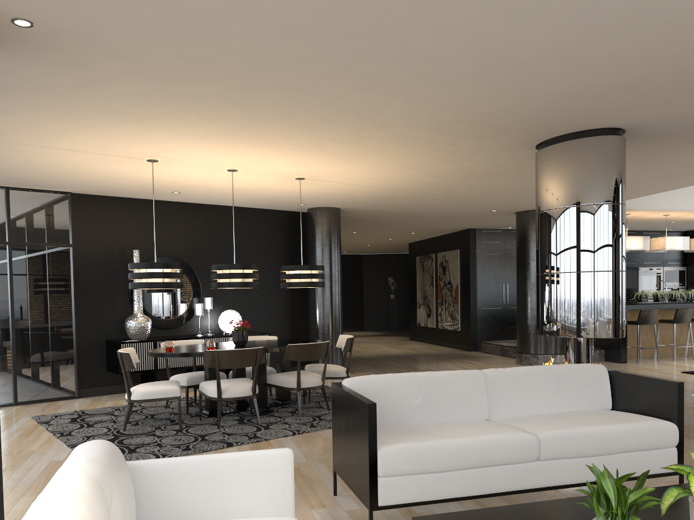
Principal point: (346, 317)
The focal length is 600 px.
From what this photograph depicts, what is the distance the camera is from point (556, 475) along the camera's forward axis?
136 inches

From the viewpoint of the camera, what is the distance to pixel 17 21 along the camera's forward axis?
3.02 m

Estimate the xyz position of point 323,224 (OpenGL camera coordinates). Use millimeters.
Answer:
(-376, 1494, -9619)

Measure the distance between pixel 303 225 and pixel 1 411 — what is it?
17.3 ft

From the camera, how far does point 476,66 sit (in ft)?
12.3

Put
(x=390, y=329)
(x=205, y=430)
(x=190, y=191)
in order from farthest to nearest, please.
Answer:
1. (x=390, y=329)
2. (x=190, y=191)
3. (x=205, y=430)

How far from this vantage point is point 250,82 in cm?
396

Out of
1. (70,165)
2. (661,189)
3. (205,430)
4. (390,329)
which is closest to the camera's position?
(205,430)

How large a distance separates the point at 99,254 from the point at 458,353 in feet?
25.5

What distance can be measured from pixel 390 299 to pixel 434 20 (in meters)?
17.9

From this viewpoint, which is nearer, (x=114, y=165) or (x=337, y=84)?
(x=337, y=84)

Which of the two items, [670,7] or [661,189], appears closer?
[670,7]

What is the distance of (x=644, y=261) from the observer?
47.3 feet

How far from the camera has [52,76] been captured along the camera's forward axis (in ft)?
12.4

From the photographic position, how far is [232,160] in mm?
6196

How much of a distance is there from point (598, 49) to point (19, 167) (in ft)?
18.7

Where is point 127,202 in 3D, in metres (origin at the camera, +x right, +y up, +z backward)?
(-3.06, 1.61, -8.35)

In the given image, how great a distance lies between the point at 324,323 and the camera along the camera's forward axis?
9.68 m

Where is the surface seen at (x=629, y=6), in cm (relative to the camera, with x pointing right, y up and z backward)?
(141, 155, -299)

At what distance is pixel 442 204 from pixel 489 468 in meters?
6.86

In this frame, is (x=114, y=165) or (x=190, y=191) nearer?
(x=114, y=165)

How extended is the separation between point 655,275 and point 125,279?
12.2 m

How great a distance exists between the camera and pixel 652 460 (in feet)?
11.9
